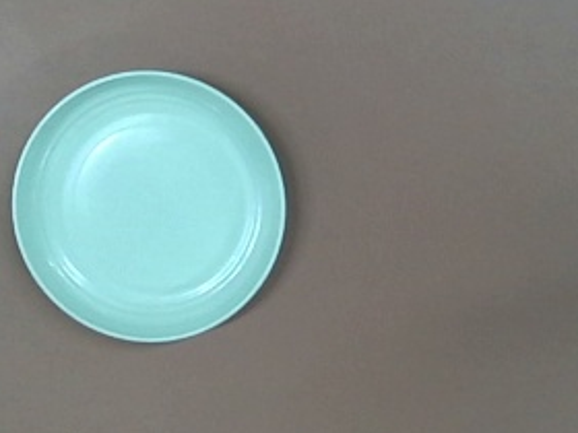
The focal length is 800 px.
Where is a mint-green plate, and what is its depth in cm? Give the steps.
Location: (149, 184)
Edges: (13, 206), (283, 206)
Apparent size = 283 - 13 = 270 px
Actual size ≈ 19.9 cm
Distance from the camera = focal length · actual size / apparent size = 800 · 19.9 / 270 = 59.0 cm
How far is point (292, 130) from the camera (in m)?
0.596
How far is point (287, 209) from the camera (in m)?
0.602
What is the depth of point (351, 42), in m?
0.587
